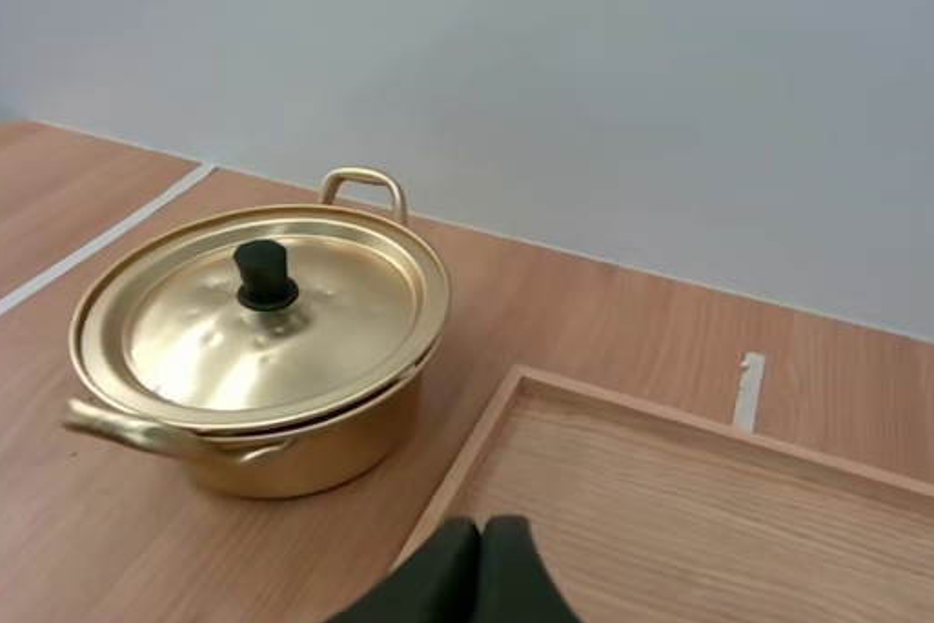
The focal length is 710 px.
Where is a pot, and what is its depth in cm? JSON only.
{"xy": [253, 352], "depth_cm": 31.1}
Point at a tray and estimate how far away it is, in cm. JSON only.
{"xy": [761, 569], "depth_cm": 32.4}
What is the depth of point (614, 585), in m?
0.312
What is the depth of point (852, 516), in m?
0.349
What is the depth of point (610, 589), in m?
0.311
